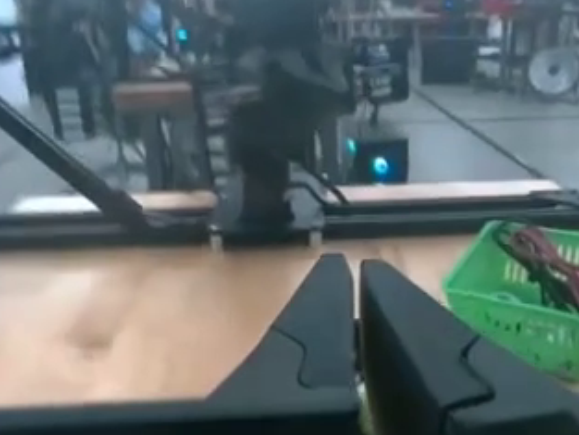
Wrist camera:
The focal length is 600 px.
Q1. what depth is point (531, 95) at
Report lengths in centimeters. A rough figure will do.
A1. approximately 498cm

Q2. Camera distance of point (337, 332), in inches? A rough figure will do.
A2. approximately 3in

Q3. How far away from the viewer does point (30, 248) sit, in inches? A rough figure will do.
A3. approximately 27in

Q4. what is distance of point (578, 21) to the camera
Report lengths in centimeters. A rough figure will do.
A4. approximately 469cm

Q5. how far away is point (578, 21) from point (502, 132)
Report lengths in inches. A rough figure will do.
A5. approximately 47in

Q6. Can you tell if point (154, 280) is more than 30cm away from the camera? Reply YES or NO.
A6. YES

